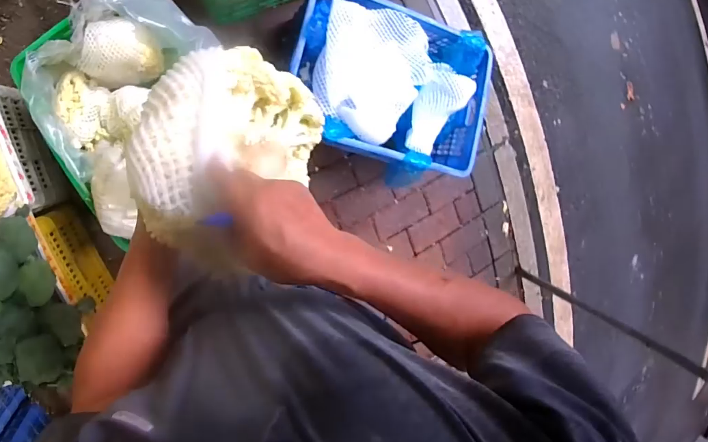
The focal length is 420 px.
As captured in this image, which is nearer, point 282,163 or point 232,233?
point 232,233

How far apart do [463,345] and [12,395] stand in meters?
1.620

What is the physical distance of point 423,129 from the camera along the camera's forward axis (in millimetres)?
1171

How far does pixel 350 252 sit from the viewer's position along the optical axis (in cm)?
36.8

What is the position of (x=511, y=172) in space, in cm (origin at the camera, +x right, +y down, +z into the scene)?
(67.6, -17.6, 168.5)

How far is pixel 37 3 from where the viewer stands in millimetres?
962

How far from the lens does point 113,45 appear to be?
802 mm

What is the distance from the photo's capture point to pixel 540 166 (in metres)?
1.896

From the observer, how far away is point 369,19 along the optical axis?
1.014 metres

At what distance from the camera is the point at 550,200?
6.390ft

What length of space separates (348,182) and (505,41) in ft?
3.319

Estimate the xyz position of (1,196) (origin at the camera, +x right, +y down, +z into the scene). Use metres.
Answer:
(-0.828, -0.033, 0.739)

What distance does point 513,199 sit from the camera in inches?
67.69

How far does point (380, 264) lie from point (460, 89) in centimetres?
89.8

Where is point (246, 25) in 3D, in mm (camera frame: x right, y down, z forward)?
(-323, -627, 1209)

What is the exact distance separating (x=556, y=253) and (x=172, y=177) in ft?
6.833

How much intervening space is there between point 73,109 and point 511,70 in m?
1.753

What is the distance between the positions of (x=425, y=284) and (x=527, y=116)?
1.704 metres

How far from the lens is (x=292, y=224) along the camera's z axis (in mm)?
346
